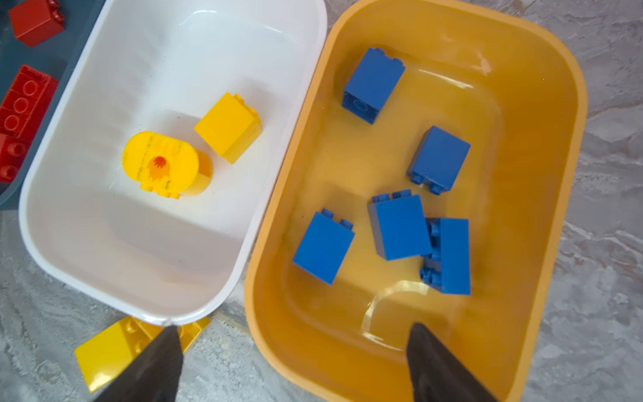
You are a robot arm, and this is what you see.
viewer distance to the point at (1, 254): 242 millimetres
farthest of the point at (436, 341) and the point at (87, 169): The point at (87, 169)
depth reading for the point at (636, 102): 260 millimetres
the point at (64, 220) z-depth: 204 millimetres
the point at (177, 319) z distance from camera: 177 millimetres
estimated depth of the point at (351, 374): 203 millimetres
